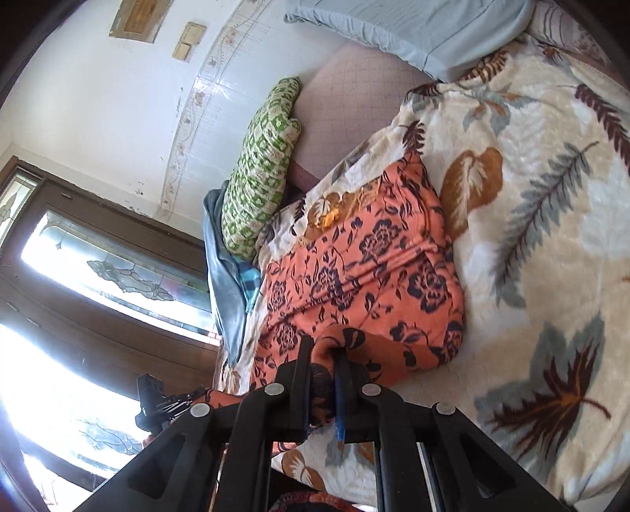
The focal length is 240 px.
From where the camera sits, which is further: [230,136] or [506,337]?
[230,136]

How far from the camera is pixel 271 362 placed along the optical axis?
48.1 centimetres

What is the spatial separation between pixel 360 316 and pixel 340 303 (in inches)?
2.31

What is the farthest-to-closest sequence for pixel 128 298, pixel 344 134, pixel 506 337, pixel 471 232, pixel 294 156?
pixel 128 298 > pixel 294 156 > pixel 344 134 > pixel 471 232 > pixel 506 337

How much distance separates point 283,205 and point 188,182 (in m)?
0.731

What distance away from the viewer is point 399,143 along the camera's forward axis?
41.4 cm

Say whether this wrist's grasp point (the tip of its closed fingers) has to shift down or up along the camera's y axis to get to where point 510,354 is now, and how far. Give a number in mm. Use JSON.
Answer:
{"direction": "down", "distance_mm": 24}

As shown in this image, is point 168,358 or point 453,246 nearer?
point 453,246

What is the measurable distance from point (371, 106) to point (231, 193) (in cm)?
51.6

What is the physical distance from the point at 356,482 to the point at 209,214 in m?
0.911

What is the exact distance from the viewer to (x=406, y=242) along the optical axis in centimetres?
30.4

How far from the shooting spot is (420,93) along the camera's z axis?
13.85 inches

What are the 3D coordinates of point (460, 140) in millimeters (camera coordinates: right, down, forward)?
(220, -215, 286)

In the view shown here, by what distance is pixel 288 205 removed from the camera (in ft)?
2.496

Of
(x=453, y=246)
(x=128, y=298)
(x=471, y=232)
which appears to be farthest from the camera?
(x=128, y=298)

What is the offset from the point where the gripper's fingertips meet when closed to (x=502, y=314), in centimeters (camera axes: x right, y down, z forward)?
(15.0, -0.6, 2.7)

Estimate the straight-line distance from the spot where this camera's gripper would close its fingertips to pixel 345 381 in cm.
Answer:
4.4

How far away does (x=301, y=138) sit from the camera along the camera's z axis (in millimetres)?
582

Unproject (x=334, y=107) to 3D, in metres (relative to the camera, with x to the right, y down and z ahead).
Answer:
(0.038, -0.426, 0.498)

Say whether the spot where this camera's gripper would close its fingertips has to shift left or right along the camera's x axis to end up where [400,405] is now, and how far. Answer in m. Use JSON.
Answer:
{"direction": "right", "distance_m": 0.025}

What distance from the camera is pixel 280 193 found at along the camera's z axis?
0.685m

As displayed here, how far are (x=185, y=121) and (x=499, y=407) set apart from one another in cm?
124.9

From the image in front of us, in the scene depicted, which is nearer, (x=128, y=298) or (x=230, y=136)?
(x=230, y=136)

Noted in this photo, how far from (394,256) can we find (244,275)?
59.0 cm

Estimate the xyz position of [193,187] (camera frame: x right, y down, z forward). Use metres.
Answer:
(-0.676, -0.486, 1.114)

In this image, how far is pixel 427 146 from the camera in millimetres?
346

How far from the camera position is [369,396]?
7.4cm
